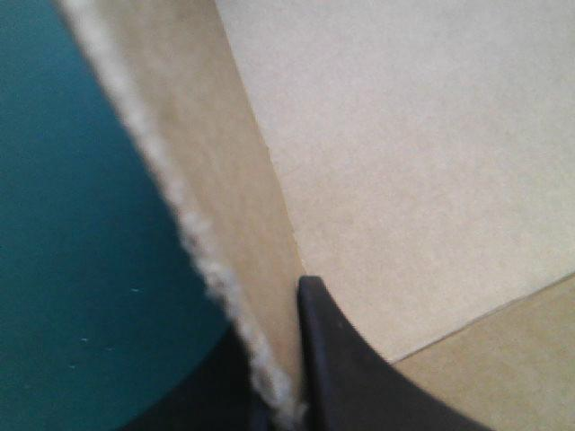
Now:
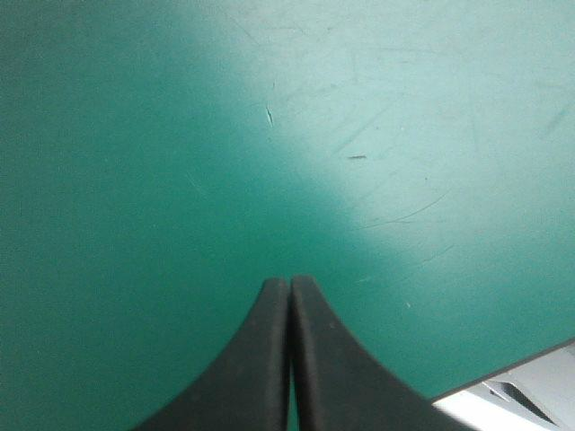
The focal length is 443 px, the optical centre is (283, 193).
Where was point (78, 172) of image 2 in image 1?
out of view
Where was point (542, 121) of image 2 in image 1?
out of view
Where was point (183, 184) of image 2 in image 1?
out of view
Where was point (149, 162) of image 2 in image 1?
out of view
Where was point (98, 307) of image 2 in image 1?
out of view
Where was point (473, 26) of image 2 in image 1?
out of view
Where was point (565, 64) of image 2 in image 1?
out of view
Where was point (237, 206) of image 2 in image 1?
out of view
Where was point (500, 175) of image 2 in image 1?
out of view
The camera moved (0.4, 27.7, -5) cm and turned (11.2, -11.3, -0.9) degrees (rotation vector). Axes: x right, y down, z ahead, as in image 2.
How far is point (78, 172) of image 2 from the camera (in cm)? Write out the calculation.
Same point in image 1: out of view, so can't triangulate
Estimated depth ≈ 23.7 cm
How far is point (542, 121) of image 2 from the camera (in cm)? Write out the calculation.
Same point in image 1: out of view, so can't triangulate
Estimated depth ≈ 21.7 cm
